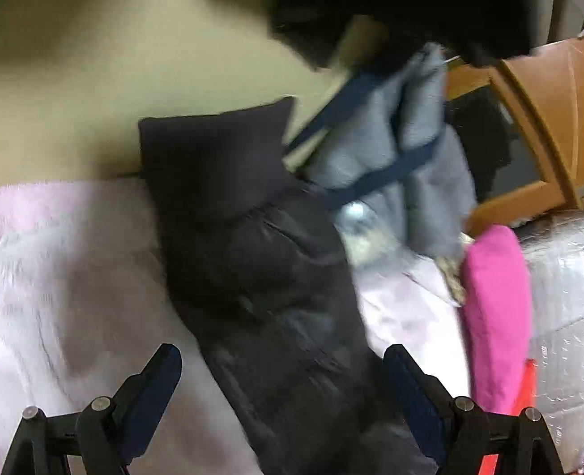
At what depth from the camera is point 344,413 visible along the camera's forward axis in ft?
0.550

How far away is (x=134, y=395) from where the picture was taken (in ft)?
0.210

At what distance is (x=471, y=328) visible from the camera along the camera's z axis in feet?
1.147

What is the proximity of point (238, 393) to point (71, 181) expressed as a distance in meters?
0.161

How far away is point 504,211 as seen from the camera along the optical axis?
0.506m

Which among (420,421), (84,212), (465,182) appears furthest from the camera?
(465,182)

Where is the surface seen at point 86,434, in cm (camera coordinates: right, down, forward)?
(-5.3, 4.9, 4.2)

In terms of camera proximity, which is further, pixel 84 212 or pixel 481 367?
pixel 481 367

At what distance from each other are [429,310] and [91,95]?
0.451m

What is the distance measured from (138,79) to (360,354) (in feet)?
0.794

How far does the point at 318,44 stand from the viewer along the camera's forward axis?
0.464 feet

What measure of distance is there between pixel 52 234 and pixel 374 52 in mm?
246

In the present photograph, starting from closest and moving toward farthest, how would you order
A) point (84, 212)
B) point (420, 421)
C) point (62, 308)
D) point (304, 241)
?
point (420, 421) < point (62, 308) < point (84, 212) < point (304, 241)

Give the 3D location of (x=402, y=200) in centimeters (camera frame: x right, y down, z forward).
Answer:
(10.3, -3.6, 24.0)

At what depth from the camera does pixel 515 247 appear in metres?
0.405

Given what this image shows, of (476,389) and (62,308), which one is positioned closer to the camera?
(62,308)

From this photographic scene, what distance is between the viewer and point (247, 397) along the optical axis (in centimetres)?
14.1

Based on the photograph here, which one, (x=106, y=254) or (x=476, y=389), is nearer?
(x=106, y=254)

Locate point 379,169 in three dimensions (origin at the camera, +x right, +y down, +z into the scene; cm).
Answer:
(7.6, -6.1, 22.8)

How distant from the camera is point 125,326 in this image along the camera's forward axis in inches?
4.56

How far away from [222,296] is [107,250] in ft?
0.235

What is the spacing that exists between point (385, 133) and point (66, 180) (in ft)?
0.791

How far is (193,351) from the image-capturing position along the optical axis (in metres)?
0.139
